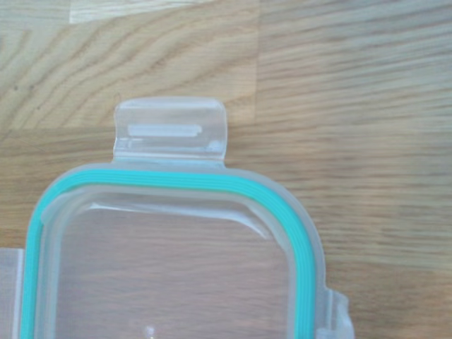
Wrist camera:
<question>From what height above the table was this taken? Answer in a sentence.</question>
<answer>The lens's height over the table is 15 cm.</answer>
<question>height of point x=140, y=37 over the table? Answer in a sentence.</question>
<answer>Measured up from the table, point x=140, y=37 is at 0 cm.</answer>
